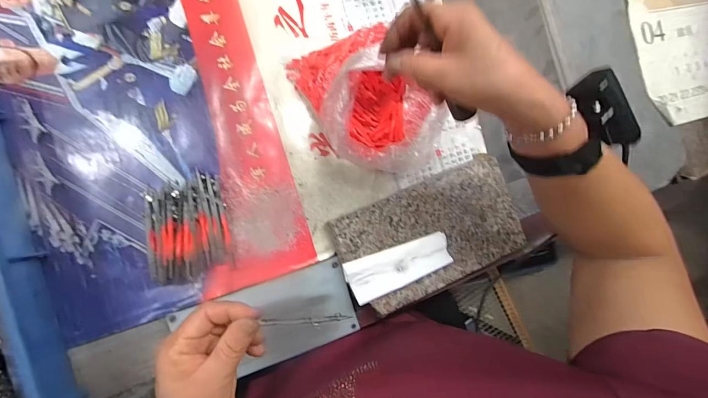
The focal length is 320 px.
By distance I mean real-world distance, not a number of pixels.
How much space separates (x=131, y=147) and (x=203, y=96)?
0.10m

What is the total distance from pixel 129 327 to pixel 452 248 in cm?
38.2

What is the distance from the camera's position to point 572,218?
30.9 centimetres

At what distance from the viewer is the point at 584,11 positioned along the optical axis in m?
0.52

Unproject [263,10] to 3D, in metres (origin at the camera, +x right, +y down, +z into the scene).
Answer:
(-0.112, -0.232, 0.395)

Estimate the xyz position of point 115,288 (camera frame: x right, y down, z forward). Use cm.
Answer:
(-26.0, 9.7, 34.9)

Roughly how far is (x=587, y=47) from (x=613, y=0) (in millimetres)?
99

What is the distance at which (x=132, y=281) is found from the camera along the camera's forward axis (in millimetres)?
353

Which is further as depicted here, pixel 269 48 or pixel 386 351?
pixel 269 48

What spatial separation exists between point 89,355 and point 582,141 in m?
0.52

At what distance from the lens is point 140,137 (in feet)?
1.19

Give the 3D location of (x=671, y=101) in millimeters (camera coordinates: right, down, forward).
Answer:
(534, -164, 539)

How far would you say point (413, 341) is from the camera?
0.34m

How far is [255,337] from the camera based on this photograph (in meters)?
0.26

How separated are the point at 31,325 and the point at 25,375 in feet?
0.14

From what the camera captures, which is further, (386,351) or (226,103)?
(226,103)

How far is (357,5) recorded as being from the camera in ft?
1.40

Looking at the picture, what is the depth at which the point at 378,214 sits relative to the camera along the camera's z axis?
1.296ft

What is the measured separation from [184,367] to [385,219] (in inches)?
9.81

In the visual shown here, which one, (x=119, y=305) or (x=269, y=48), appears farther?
(x=269, y=48)

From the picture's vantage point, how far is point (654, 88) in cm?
53.1
